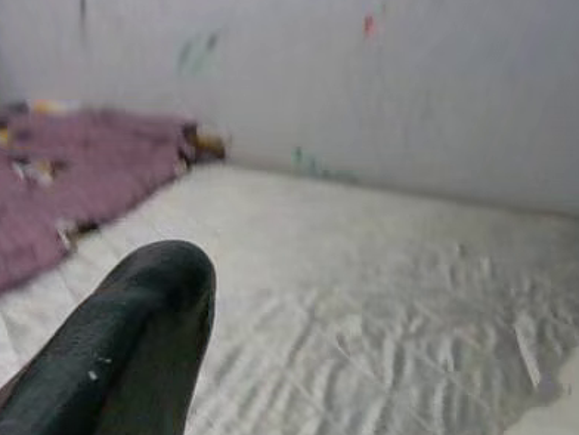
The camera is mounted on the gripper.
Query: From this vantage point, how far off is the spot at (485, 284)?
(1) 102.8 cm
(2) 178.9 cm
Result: 1
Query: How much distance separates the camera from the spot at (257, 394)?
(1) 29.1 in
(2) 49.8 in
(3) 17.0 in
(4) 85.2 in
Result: 1
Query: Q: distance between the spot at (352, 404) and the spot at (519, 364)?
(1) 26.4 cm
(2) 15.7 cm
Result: 1
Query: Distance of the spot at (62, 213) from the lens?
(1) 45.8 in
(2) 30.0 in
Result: 1
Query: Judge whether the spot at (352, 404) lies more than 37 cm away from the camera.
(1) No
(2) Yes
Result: 2
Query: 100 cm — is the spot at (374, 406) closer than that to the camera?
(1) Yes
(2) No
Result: 1
